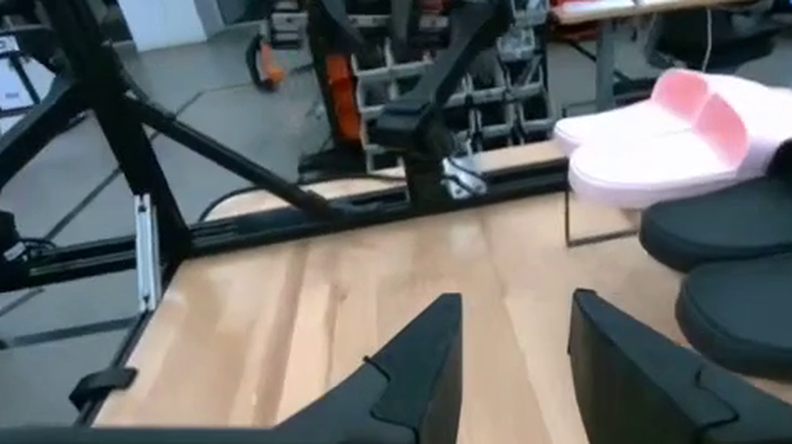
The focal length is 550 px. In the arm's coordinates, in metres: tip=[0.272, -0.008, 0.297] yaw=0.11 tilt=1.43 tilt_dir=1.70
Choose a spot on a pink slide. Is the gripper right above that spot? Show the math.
Pink slide: pixel (639, 170)
Spot straight below the gripper: below the picture
Offset right in the picture ~ 0.116 m
Offset up in the picture ~ 0.318 m
Picture right, in the arm's axes = (cos(yaw), sin(yaw)) = (cos(0.11), sin(0.11)) = (0.994, 0.110)
Picture up, in the arm's axes = (-sin(yaw), cos(yaw)) = (-0.110, 0.994)
Move = offset right * picture right + offset up * picture up = 0.116 * (0.994, 0.110) + 0.318 * (-0.110, 0.994) = (0.080, 0.329) m
New position = tip + move = (0.272, -0.008) + (0.080, 0.329) = (0.352, 0.321) m
Length of the move = sqrt(0.080**2 + 0.329**2) = 0.339 m
Lined up (within 0.02 m)? 0.339 >= 0.02, so no
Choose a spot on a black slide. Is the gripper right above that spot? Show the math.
Black slide: pixel (786, 211)
Spot straight below the gripper: below the picture
Offset right in the picture ~ 0.192 m
Offset up in the picture ~ 0.239 m
Picture right, in the arm's axes = (cos(yaw), sin(yaw)) = (cos(0.11), sin(0.11)) = (0.994, 0.110)
Picture up, in the arm's axes = (-sin(yaw), cos(yaw)) = (-0.110, 0.994)
Move = offset right * picture right + offset up * picture up = 0.192 * (0.994, 0.110) + 0.239 * (-0.110, 0.994) = (0.165, 0.259) m
New position = tip + move = (0.272, -0.008) + (0.165, 0.259) = (0.437, 0.251) m
Length of the move = sqrt(0.165**2 + 0.259**2) = 0.307 m
Lined up (within 0.02 m)? 0.307 >= 0.02, so no
